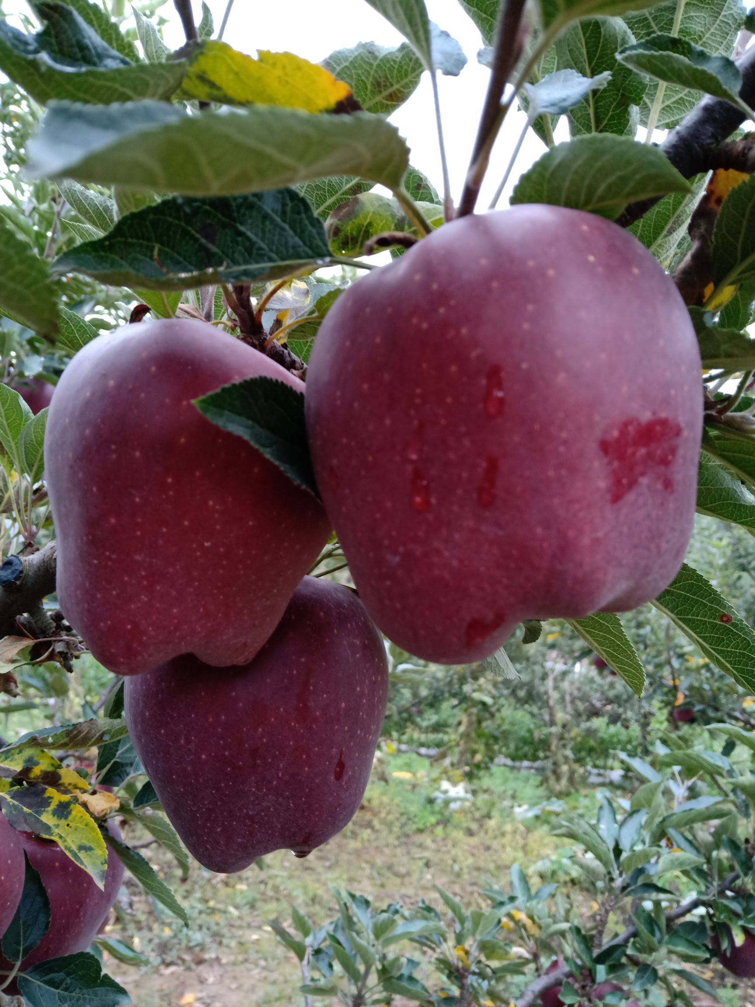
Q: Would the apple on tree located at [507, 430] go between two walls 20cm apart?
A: Yes
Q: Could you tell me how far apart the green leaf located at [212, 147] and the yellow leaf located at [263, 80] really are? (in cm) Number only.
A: 5.3
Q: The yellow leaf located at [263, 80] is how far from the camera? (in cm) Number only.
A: 22.5
